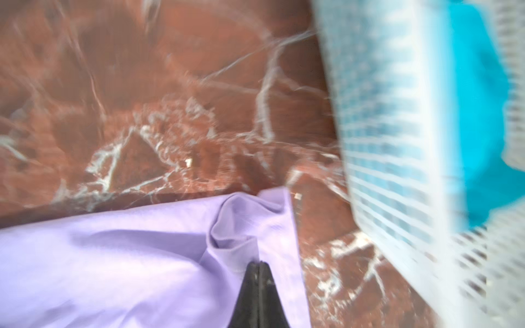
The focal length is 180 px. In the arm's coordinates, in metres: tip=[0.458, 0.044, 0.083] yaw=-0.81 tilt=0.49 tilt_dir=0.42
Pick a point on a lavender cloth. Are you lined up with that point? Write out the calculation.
Lavender cloth: pixel (148, 265)
Going straight down, the gripper lands at: (239, 224)
Gap right in the image ≈ -0.070 m
Gap up in the image ≈ -0.022 m
Image right, in the arm's axes = (cos(yaw), sin(yaw)) = (cos(-0.81), sin(-0.81)) = (0.689, -0.724)
Image up, in the arm's axes = (-sin(yaw), cos(yaw)) = (0.724, 0.689)
Move = gap right · image right + gap up · image up = -0.070 · (0.689, -0.724) + (-0.022) · (0.724, 0.689) = (-0.064, 0.036) m
Target = tip + move = (0.458, 0.044) + (-0.064, 0.036) = (0.394, 0.080) m
Length of the move = √((-0.064)² + 0.036²) = 0.073 m
Lined up (within 0.02 m)? 0.073 ≥ 0.02, so no
